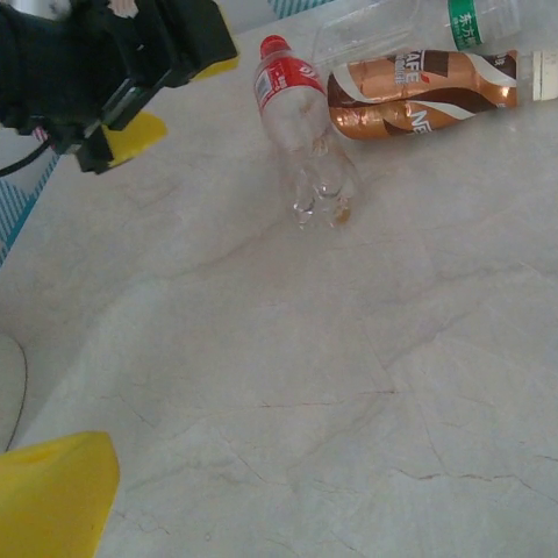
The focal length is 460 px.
From the fingertips, the distance to the green label @ (469,23) comes to 35.0 centimeters.
On the wrist cam picture, the brown-labelled bottle @ (419,92) is away from where the fingers aim, vertically, by 5.0 centimeters up.
From the lens, the brown-labelled bottle @ (419,92) is about 32.1 centimeters away.
Compared with the jaws, the brown-labelled bottle @ (419,92) is off to the right.
